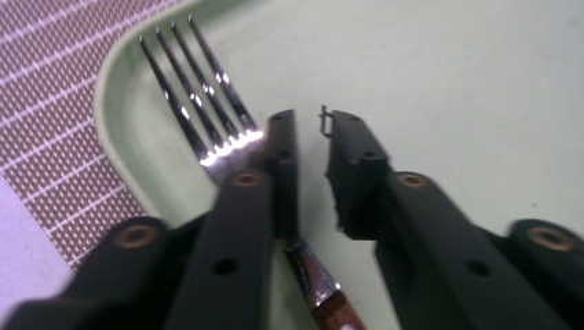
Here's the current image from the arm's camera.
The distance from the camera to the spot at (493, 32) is 5 in.
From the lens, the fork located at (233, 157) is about 4 in away.
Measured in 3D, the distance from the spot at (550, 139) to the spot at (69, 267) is 8 in.
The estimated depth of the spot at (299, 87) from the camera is 5 in.
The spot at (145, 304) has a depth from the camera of 2 in.
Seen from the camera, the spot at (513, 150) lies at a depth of 5 in.
